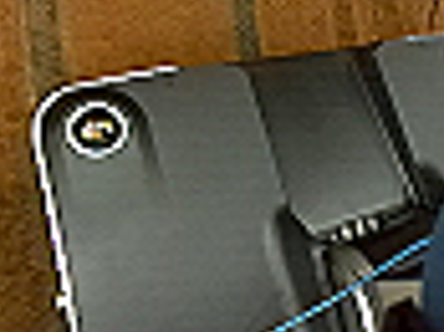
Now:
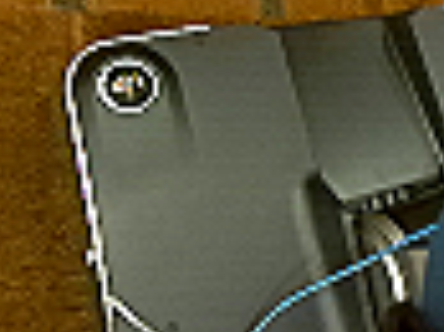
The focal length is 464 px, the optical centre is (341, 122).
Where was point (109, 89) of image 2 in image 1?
[78, 135]
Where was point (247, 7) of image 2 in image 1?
[216, 41]
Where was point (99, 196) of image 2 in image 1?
[68, 243]
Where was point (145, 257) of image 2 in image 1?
[116, 301]
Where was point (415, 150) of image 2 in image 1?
[384, 179]
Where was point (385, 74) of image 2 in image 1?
[351, 104]
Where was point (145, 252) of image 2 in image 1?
[116, 295]
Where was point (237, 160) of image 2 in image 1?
[207, 198]
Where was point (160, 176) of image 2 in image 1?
[130, 218]
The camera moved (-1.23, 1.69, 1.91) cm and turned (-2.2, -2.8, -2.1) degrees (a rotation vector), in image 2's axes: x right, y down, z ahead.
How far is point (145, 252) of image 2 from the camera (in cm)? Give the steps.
Match in image 1: (116, 295)
Lens distortion: small
With the camera's turn undone = (116, 295) rotated by (2.2, 2.8, 2.1) degrees = (140, 264)
Disparity in y = 264 - 252 = 12 px
Pixels from centre = 264 - 122 = 142 px
Depth = (focal length * move down - pixels from centre * move ahead) / disparity = (464 * 1.69 - 142 * 1.91) / 12 = (784.16 - 271.22) / 12 = 512.94 / 12 = 42.7 cm
